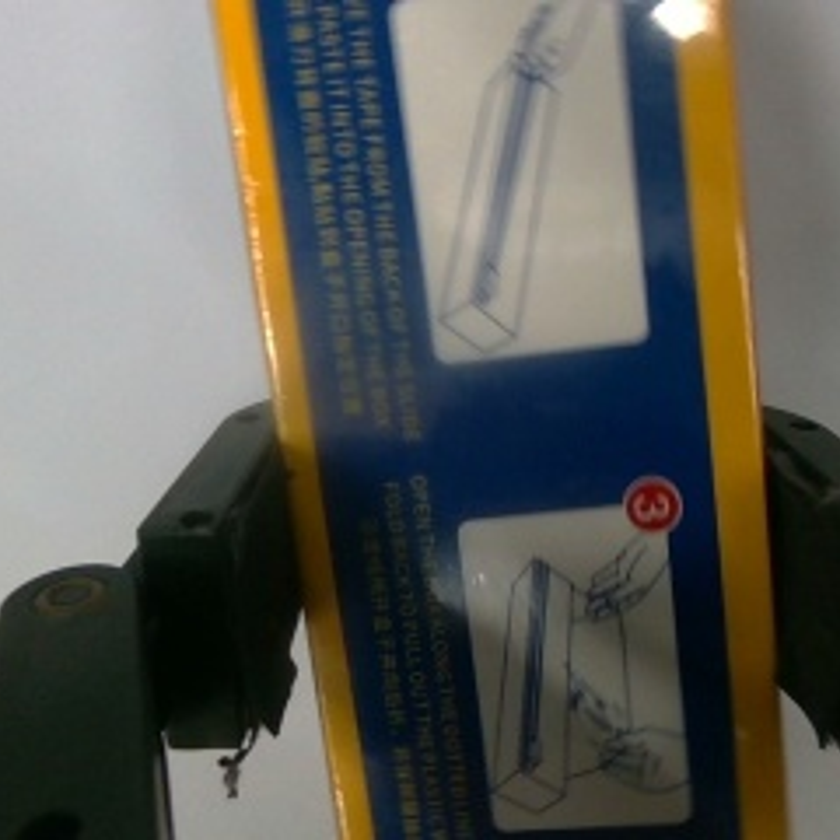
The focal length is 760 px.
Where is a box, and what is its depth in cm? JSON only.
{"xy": [488, 166], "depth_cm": 7.7}
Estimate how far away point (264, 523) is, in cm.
7.6
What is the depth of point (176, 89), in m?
0.134
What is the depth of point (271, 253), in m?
0.080
